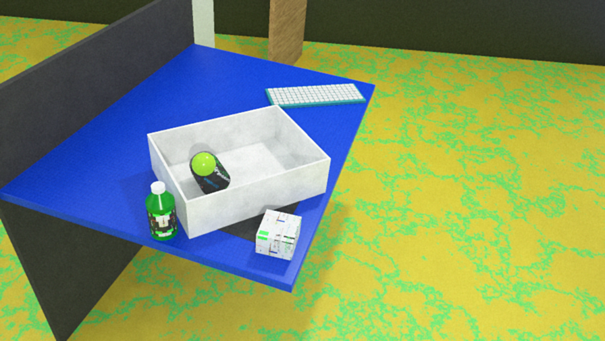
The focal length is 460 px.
Now find how far the bottle located at 161,212 is from the box located at 278,235. Use a full sentence.

As the crow flies, the box located at 278,235 to the bottle located at 161,212 is 0.9 ft.

Quick one: depth of the bottle located at 161,212? Use a full sentence.

The z-distance from the camera to the bottle located at 161,212 is 3.4 ft.

Which one's further back, the keyboard located at 314,96 or the box located at 278,235? Use a full sentence.

In terms of distance to the camera, between the keyboard located at 314,96 and the box located at 278,235 the larger belongs to the keyboard.

Quick check: how far is the keyboard located at 314,96 from the spot at pixel 231,175? Use a full sentence.

The keyboard located at 314,96 and the spot at pixel 231,175 are 1.7 ft apart.

What is the distance between the spot at pixel 475,194 and the spot at pixel 493,208, measured point to point? Use a full sentence.

The Euclidean distance from the spot at pixel 475,194 to the spot at pixel 493,208 measures 0.4 ft.

Between the spot at pixel 210,137 and the spot at pixel 493,208, what's closest to the camera? Use a full sentence.

The nearer to the camera, of the spot at pixel 210,137 and the spot at pixel 493,208, is the spot at pixel 210,137.

I need the actual distance from the spot at pixel 346,110 to the spot at pixel 315,134, not the on-screen one. Use a full sentence.

The distance of the spot at pixel 346,110 from the spot at pixel 315,134 is about 0.7 ft.

which one closer to camera, the spot at pixel 475,194 or the spot at pixel 346,110? Use a full sentence.

Between the spot at pixel 475,194 and the spot at pixel 346,110, the one more in the foreground is the spot at pixel 346,110.

